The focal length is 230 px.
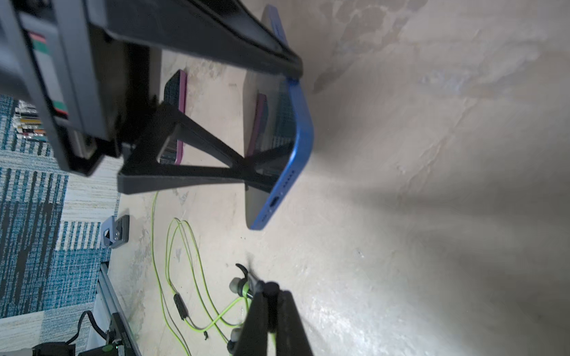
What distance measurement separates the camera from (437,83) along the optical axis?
5.18 inches

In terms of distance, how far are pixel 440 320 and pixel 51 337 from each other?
0.87 m

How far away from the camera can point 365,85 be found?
6.26 inches

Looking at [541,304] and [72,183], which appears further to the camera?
[72,183]

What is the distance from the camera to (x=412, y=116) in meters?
0.14

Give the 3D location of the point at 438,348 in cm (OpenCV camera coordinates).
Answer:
(7.5, 7.8, 11.8)

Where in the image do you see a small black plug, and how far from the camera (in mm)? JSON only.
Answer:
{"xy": [270, 289], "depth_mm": 91}

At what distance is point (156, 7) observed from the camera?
0.07 m

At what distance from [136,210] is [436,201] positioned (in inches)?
20.33

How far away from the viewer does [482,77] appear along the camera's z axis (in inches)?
4.69

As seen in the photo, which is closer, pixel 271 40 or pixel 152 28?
pixel 152 28

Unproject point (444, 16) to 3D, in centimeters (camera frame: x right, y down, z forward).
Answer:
(8.9, -8.4, 13.3)

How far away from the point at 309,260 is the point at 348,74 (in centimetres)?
13.0

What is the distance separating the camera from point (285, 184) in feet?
0.33

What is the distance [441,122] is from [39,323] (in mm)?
894

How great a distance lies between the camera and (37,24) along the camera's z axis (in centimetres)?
7.2

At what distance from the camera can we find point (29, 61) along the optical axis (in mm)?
80
